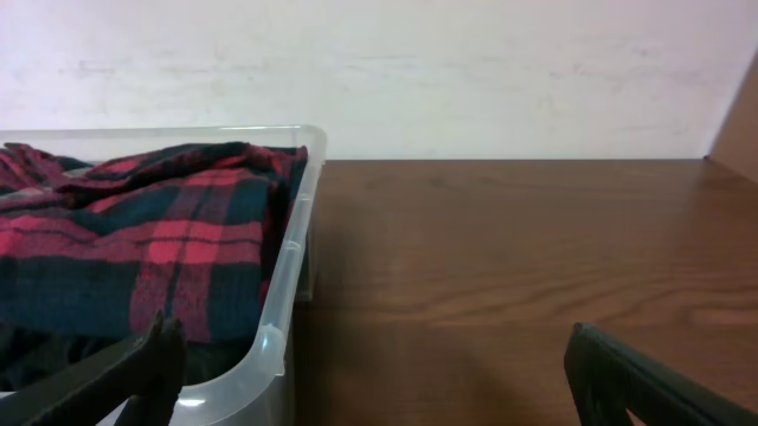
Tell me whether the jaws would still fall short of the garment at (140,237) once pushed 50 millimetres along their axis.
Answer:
yes
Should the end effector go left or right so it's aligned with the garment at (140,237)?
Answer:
left
